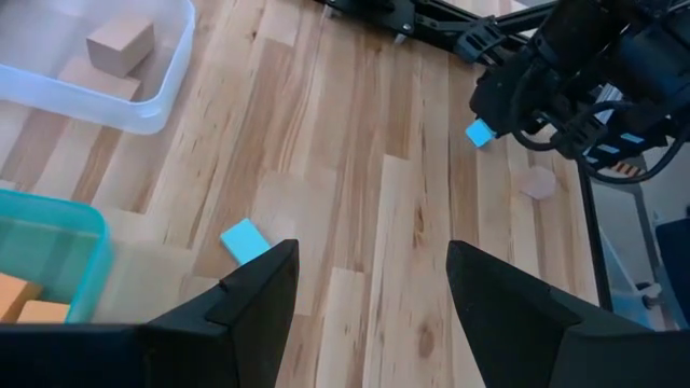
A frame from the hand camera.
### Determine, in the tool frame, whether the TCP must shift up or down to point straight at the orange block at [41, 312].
In gripper coordinates, pointing straight at the orange block at [41, 312] requires the gripper to move down.

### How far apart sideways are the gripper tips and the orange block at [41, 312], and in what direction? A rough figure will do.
Roughly 0.22 m to the left for the orange block at [41, 312].

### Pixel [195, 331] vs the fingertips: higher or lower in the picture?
Pixel [195, 331] is lower in the picture.

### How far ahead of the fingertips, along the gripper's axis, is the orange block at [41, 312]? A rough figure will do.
The orange block at [41, 312] is 0.10 m ahead.

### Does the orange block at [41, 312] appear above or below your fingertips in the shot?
The orange block at [41, 312] appears below the fingertips in the shot.

